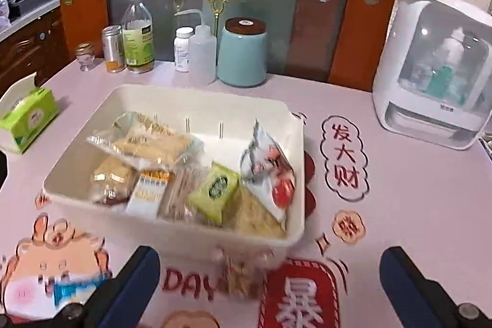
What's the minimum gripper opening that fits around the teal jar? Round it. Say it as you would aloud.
four inches
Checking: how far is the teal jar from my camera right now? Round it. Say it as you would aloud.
twenty-two inches
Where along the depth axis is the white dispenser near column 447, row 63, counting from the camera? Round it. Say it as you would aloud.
eighteen inches
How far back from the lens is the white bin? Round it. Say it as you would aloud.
nineteen inches
